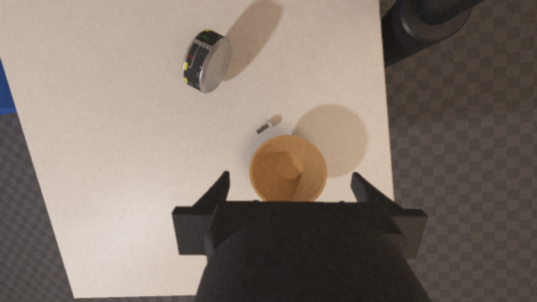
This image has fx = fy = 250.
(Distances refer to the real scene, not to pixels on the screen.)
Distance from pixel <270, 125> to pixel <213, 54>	13.4 cm
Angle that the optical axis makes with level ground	77°
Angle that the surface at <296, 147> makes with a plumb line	33°
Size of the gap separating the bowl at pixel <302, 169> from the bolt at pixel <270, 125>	3.4 cm
